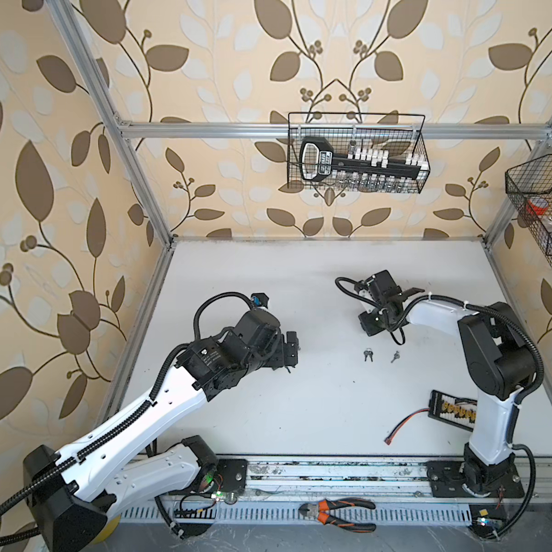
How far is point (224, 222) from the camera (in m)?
1.211
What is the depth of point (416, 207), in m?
1.161
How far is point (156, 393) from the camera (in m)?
0.464
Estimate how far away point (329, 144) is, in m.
0.842
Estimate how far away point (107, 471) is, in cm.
41.7
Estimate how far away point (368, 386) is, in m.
0.913
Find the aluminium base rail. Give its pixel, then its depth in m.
(394, 490), 0.741 m
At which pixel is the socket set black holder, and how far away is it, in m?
(369, 164), 0.846 m
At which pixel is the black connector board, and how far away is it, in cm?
(455, 411), 82.8 cm
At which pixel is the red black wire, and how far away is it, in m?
(388, 440), 0.804 m
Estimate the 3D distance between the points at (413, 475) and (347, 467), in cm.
14.8
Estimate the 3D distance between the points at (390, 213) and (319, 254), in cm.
29.0
